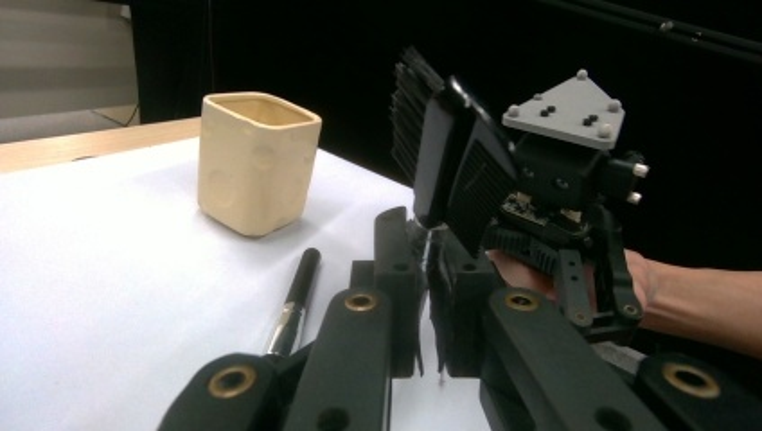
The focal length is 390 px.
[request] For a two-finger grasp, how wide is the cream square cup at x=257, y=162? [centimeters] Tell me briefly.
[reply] Best guess: 9.8 centimeters.
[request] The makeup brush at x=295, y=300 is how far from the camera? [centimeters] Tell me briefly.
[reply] 27.9 centimeters from the camera.
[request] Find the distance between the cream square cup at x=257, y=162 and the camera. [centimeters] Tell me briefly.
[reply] I'd say 31.1 centimeters.
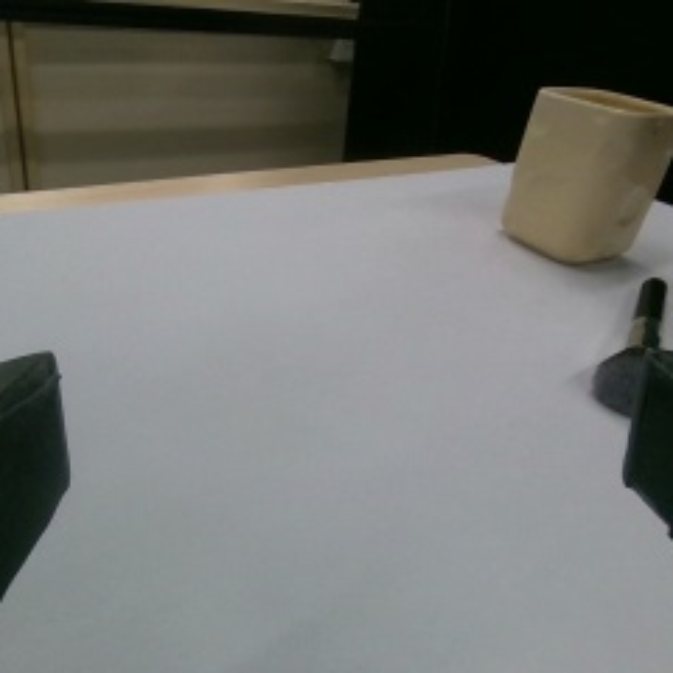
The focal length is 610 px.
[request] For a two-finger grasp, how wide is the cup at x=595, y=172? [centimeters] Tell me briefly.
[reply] Best guess: 10.0 centimeters.
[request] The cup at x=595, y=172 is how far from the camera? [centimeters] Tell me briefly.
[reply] 40.3 centimeters from the camera.
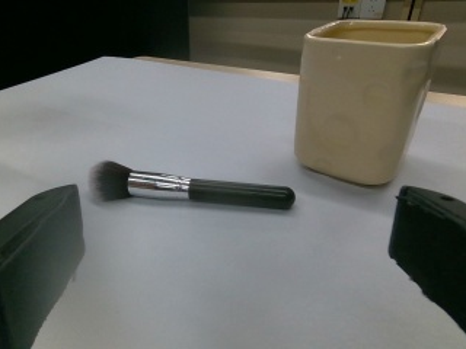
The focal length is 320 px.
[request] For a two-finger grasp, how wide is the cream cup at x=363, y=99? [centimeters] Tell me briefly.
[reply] Best guess: 8.3 centimeters.
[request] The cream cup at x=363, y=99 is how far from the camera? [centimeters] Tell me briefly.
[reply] 21.2 centimeters from the camera.
